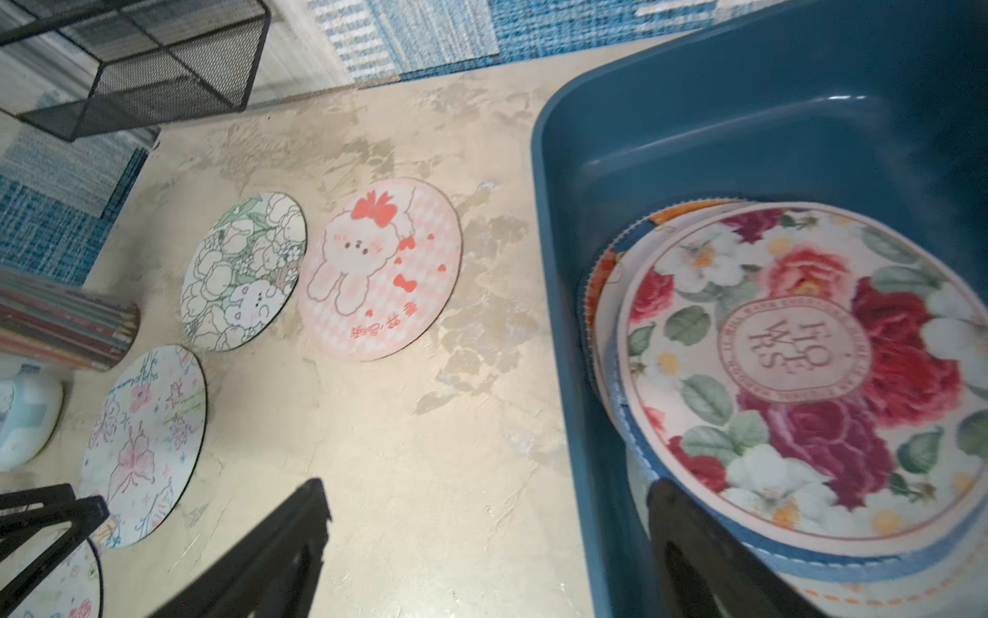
Question: What up/down adjustment of the end effector, in its own frame, centers it on the teal storage box located at x=556, y=299?
Answer: Up 0.4 cm

Question: Is the teal storage box located at x=556, y=299 rightward of where the gripper currently is?
A) Yes
B) No
Answer: A

Question: With 8.4 cm more along my pointing direction, would I still be short of the teal storage box located at x=556, y=299?
A) No
B) Yes
Answer: B

